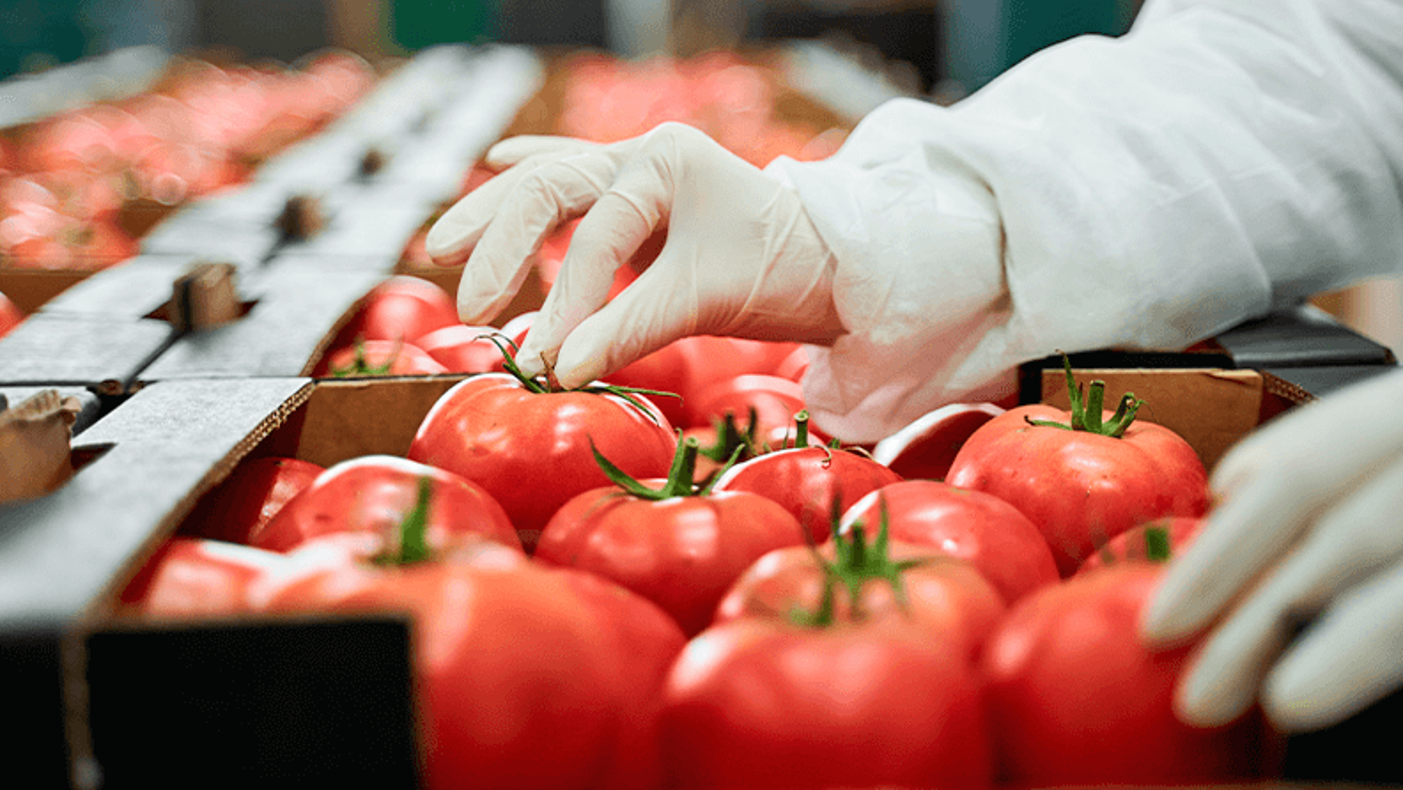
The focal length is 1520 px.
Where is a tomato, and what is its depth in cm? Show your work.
Pixel: (1100, 695)
Edges: (1005, 624), (1235, 780)
Size in pixels = √((1235 - 1005)² + (780 - 624)²) = 278 px
Actual size ≈ 6.4 cm
Distance = focal length × actual size / size in pixels = 1520 × 6.4 / 278 = 35.0 cm
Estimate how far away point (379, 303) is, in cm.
77.1
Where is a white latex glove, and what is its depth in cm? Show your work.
Pixel: (622, 206)
Edges: (431, 231), (835, 266)
Size in pixels = √((835 - 431)² + (266 - 231)²) = 406 px
Actual size ≈ 15.7 cm
Distance = focal length × actual size / size in pixels = 1520 × 15.7 / 406 = 58.8 cm
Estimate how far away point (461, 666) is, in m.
0.34
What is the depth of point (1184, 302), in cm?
60.9
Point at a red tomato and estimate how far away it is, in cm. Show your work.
Pixel: (877, 599)
Edges: (736, 581), (1001, 599)
Size in pixels = √((1001 - 736)² + (599 - 581)²) = 266 px
Actual size ≈ 6.6 cm
Distance = focal length × actual size / size in pixels = 1520 × 6.6 / 266 = 37.7 cm
